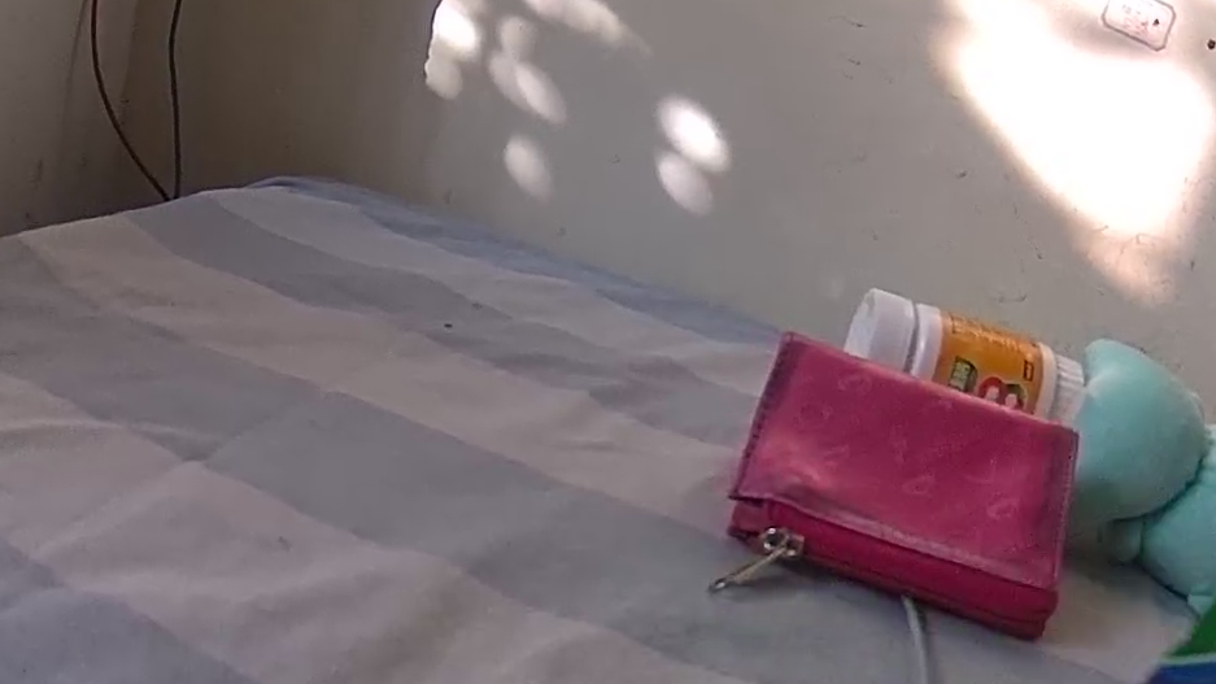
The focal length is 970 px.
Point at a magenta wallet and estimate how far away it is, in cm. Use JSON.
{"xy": [888, 478], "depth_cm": 28.5}
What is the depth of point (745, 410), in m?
0.378
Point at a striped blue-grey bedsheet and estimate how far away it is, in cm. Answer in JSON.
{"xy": [260, 478], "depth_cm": 23.8}
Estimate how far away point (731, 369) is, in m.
0.415
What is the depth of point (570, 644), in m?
0.221
